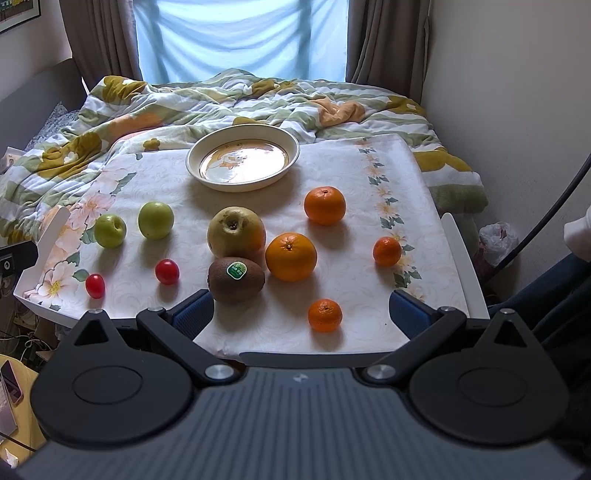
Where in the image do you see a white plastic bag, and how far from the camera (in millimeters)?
(496, 240), 685 millimeters

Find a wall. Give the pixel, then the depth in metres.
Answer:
(517, 110), 0.591 metres

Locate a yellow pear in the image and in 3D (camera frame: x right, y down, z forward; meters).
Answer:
(236, 232), at (-0.068, 0.006, 0.297)

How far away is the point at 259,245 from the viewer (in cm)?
31.4

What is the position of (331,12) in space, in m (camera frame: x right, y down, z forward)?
(0.184, -1.198, 1.181)

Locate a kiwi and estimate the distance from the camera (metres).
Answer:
(236, 278), 0.272 metres

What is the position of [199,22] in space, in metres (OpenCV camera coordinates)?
(-0.569, -1.175, 1.180)

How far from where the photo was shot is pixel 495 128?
2.372 ft

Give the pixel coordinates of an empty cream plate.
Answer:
[288,142]

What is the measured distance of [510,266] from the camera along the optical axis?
66.5cm

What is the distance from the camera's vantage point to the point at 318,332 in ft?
0.891

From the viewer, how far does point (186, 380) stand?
50 mm

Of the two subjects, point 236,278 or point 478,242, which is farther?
point 478,242

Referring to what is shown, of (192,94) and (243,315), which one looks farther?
(192,94)

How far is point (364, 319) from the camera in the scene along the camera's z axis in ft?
0.923

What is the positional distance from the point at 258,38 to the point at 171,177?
1298 millimetres

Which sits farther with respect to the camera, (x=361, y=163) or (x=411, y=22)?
(x=411, y=22)

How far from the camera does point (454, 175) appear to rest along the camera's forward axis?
60.5 cm

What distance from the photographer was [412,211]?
0.392m

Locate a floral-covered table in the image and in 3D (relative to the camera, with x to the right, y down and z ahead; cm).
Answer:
[351,177], at (8.7, -8.3, 44.9)

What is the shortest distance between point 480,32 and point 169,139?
1.200 m

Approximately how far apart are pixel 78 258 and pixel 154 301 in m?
0.174

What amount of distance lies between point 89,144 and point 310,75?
4.110ft
